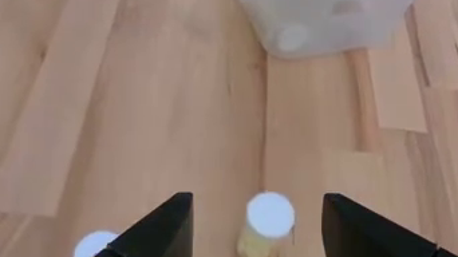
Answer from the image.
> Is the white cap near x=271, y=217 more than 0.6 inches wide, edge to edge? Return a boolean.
True
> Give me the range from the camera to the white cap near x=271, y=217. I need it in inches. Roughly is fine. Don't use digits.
Nine inches.
